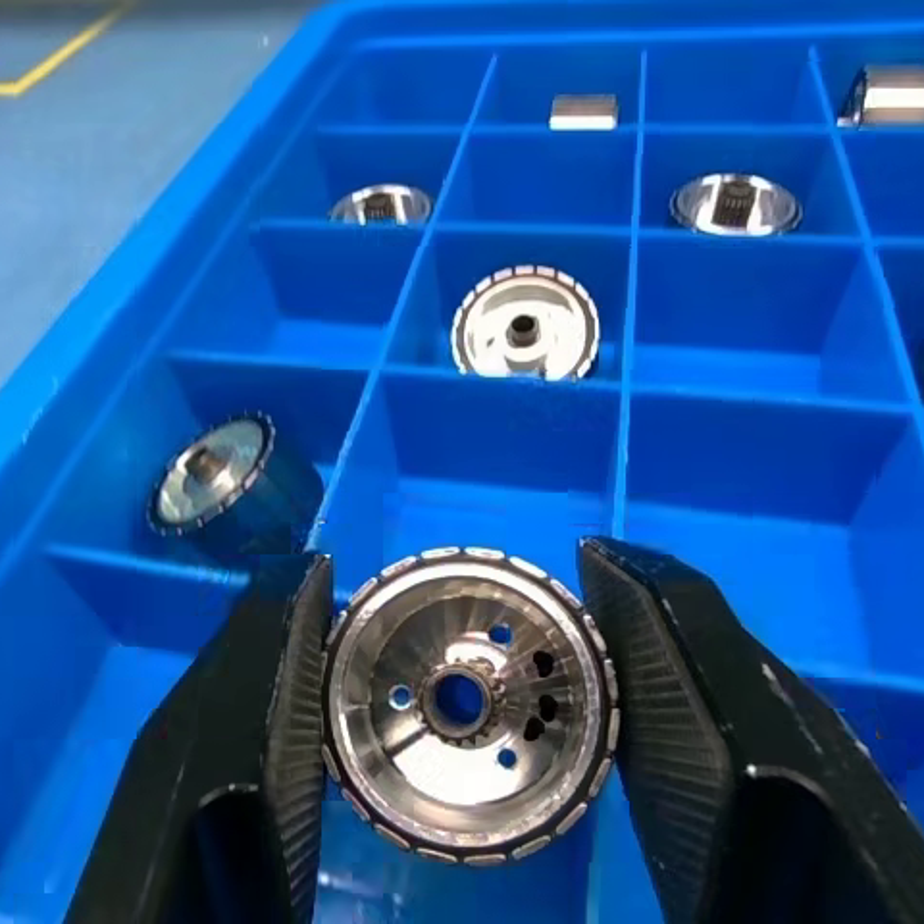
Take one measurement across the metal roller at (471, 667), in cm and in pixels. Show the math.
True span ≈ 3.8 cm
Edges: (471, 549), (471, 863)
Span in pixels = 863 − 549 = 314 px
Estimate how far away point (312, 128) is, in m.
0.25
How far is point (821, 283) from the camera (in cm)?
18.7
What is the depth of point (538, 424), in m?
0.17
